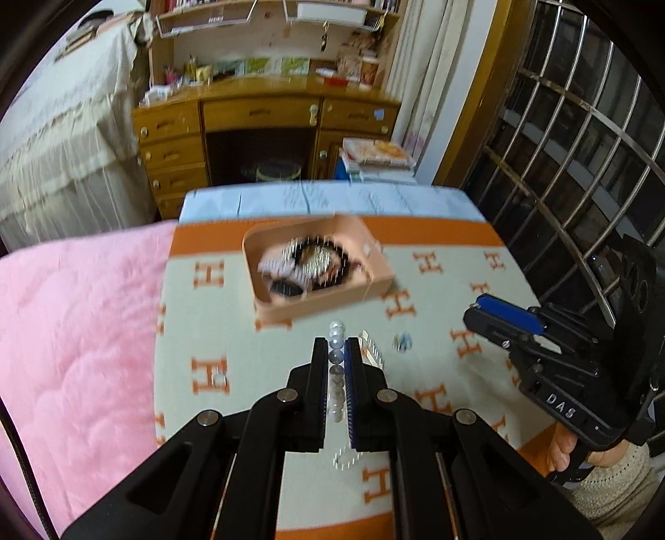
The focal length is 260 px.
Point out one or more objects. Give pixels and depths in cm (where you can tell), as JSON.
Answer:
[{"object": "comb-like clip", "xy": [369, 351], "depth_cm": 31.0}, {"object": "sparkly ring", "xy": [344, 457]}, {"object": "white pearl bracelet", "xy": [335, 332]}, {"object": "pink cardboard box", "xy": [266, 308], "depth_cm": 27.9}]

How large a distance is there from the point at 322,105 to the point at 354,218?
800 mm

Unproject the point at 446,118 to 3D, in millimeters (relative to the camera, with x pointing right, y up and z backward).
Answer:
(492, 696, -843)

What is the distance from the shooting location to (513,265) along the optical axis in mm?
452

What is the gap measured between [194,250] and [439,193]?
547 millimetres

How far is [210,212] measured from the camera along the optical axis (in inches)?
16.46

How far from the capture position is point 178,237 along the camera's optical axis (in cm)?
37.3

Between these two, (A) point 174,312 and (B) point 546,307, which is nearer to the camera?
(B) point 546,307

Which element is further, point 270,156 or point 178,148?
point 270,156

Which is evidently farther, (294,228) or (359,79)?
(359,79)

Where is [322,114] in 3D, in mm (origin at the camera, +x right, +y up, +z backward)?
(-34, 702, -902)

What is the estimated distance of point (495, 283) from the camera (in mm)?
411

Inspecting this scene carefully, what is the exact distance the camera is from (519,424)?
0.849 ft

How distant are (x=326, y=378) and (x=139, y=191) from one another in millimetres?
1406

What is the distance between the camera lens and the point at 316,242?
0.371 m

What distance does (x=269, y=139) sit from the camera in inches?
44.27

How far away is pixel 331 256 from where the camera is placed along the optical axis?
366 mm

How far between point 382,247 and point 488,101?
0.800 m
